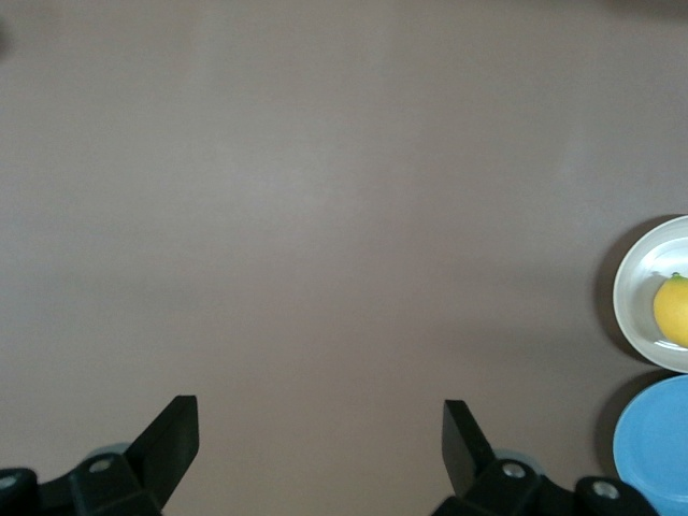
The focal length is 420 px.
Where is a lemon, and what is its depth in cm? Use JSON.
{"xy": [672, 295], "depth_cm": 48.2}
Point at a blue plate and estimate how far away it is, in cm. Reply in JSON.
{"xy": [650, 435], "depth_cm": 54.3}
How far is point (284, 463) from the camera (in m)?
0.624
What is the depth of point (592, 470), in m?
0.564
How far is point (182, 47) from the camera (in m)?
0.589
